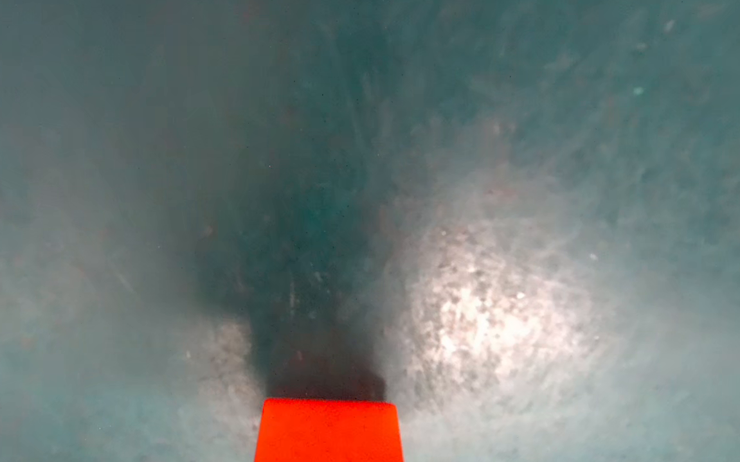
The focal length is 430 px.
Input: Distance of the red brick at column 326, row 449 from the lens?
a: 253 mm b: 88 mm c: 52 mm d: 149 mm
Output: b
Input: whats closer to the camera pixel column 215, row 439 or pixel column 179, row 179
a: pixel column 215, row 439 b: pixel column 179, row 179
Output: b
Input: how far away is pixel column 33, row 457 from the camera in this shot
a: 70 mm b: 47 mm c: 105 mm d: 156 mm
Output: c
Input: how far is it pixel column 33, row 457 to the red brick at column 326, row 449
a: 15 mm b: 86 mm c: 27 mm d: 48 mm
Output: b
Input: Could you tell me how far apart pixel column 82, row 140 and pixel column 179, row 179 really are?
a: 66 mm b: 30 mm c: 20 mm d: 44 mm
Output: c
